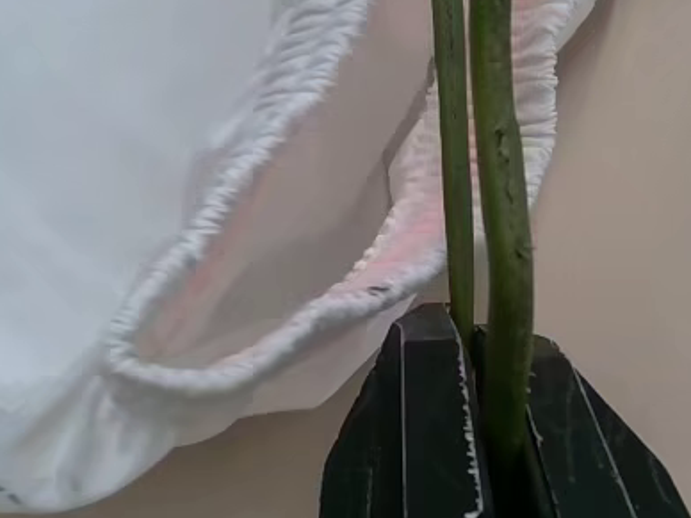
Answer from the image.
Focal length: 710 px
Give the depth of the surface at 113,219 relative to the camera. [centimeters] 19
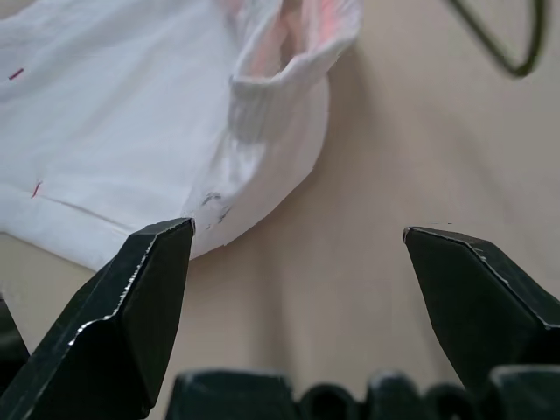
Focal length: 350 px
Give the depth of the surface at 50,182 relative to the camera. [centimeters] 21
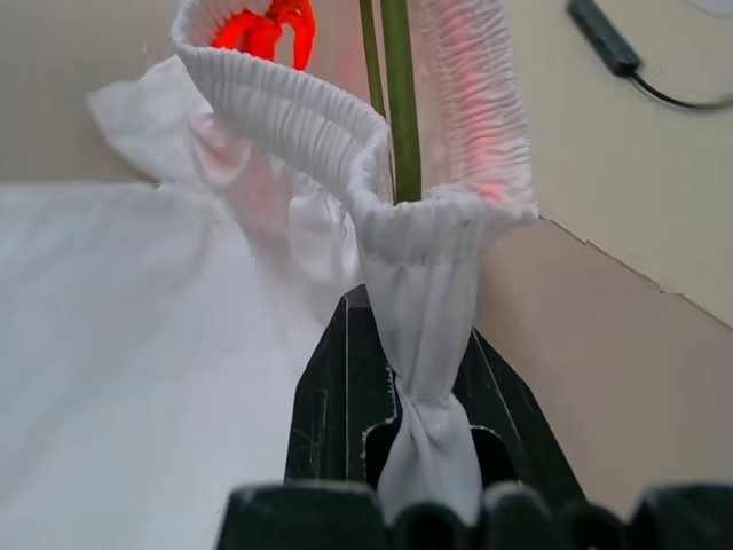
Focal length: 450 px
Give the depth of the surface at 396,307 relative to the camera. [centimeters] 6
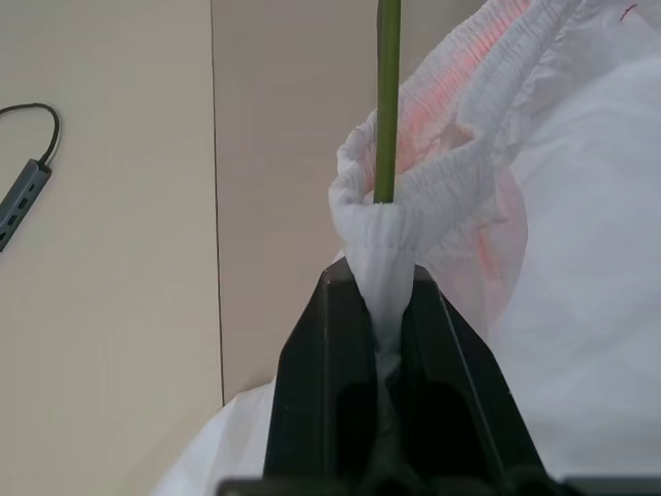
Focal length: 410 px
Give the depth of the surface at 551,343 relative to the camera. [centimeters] 20
